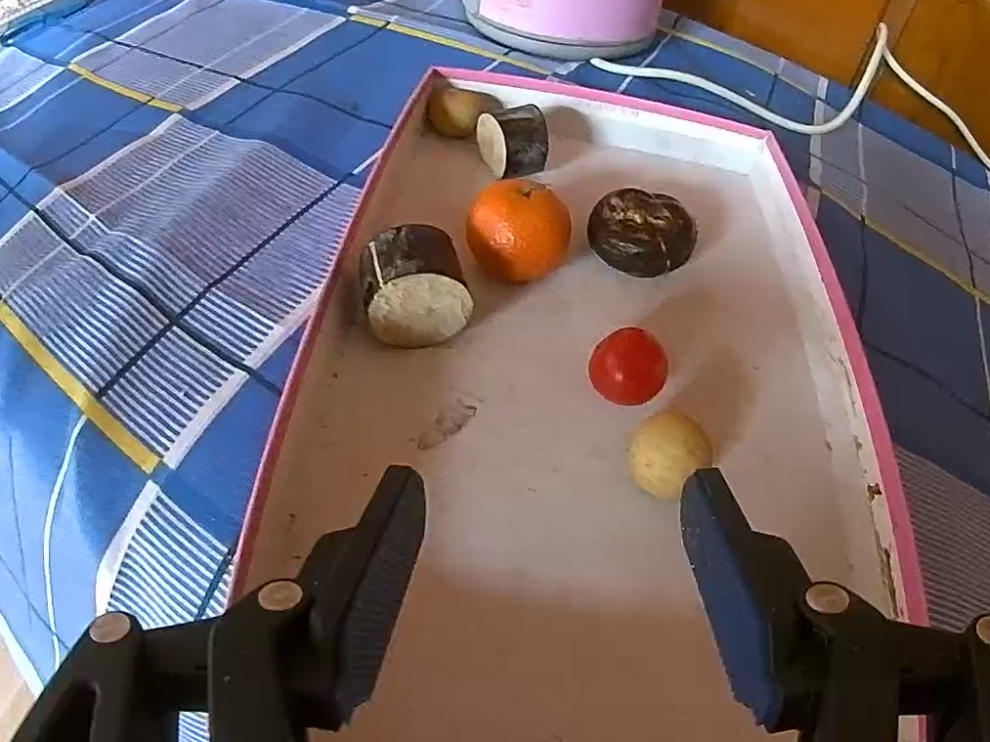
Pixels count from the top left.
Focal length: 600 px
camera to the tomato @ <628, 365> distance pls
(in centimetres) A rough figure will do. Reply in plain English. The tomato @ <628, 365> is at a depth of 19 cm.
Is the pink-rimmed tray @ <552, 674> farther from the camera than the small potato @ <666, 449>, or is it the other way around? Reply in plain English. Looking at the pink-rimmed tray @ <552, 674> and the small potato @ <666, 449>, the one further back is the small potato.
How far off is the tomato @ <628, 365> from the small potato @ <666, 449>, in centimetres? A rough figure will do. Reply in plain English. Taking depth into account, the small potato @ <666, 449> and the tomato @ <628, 365> are 3 cm apart.
